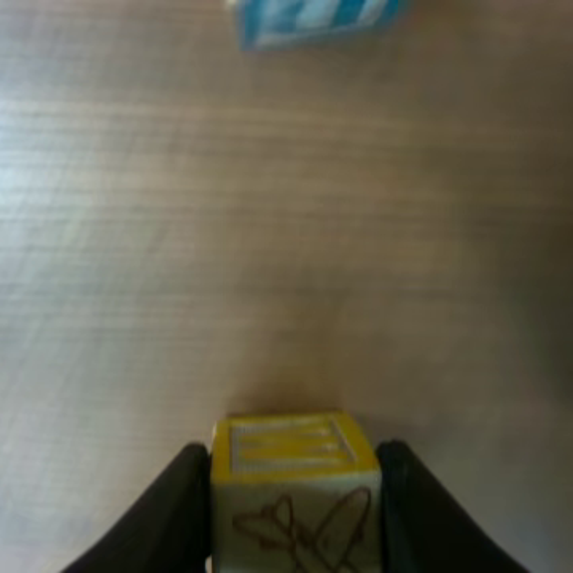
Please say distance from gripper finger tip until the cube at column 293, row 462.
I estimate 11 millimeters.
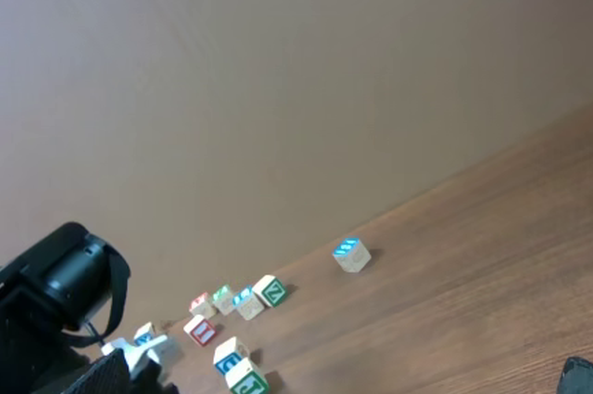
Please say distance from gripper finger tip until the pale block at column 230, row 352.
I estimate 434 millimeters.
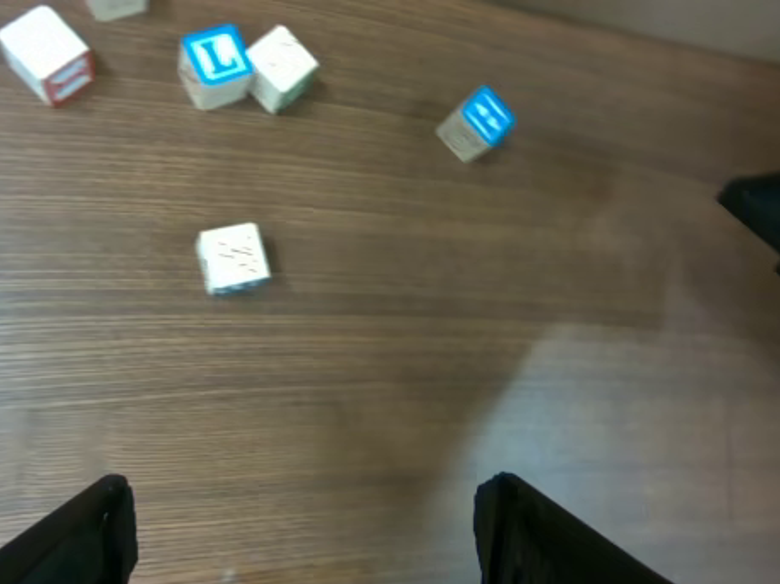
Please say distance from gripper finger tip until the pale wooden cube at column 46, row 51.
I estimate 276 millimeters.
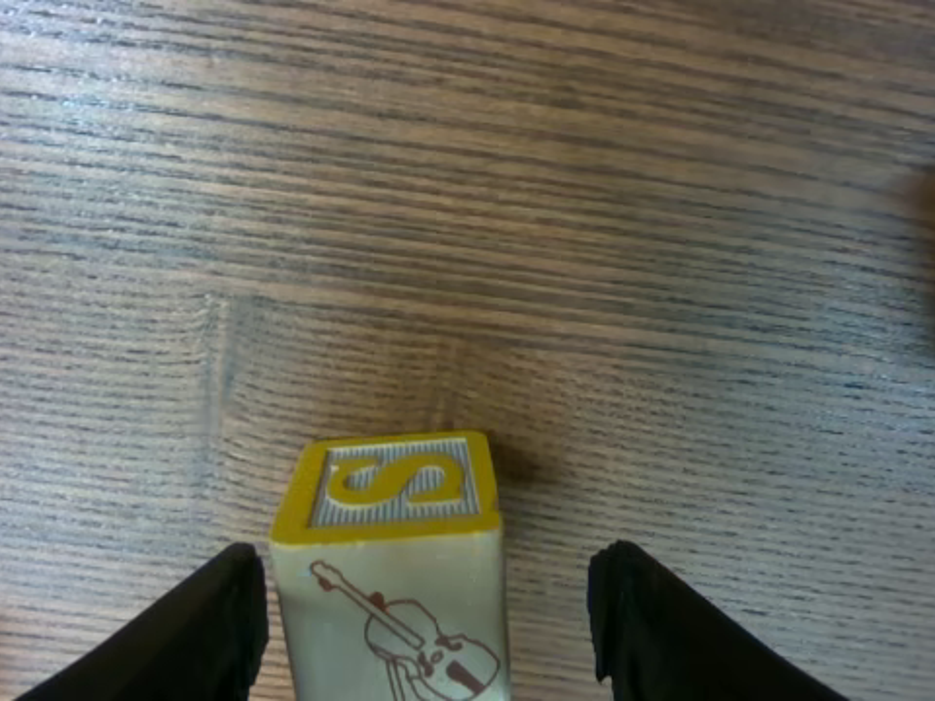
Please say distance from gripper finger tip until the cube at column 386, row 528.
I estimate 21 millimeters.
